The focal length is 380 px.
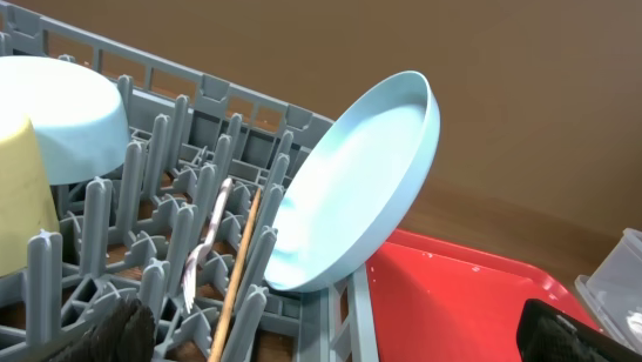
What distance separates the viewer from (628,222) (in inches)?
28.92

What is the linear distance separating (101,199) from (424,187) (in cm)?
49.1

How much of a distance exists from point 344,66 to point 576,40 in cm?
35.4

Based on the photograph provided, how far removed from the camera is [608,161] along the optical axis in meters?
0.66

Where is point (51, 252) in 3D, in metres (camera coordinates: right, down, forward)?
(-0.131, 0.035, 0.189)

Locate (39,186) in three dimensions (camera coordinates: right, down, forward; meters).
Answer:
(-0.162, 0.003, 0.223)

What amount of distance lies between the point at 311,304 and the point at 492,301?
246 millimetres

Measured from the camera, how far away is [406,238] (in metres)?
0.45

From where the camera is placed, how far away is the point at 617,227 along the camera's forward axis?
740mm

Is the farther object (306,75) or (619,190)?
(619,190)

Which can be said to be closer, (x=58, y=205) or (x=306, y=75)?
(x=58, y=205)

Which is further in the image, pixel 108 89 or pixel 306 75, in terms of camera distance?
pixel 306 75

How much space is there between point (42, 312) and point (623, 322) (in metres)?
0.59

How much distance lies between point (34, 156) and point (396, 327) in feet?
0.96

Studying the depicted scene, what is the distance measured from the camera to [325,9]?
53.5 cm

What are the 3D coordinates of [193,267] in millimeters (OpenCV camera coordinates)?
(-87, 59, 262)

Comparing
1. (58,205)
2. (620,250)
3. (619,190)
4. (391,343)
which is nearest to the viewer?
(58,205)

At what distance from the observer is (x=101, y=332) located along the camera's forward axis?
0.253ft

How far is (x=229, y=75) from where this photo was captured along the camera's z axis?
58.3cm

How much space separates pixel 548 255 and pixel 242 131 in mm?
495

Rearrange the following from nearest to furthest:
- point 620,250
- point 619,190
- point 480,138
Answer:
point 620,250, point 480,138, point 619,190

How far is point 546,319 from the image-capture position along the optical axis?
8.0cm

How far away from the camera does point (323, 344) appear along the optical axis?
0.755ft
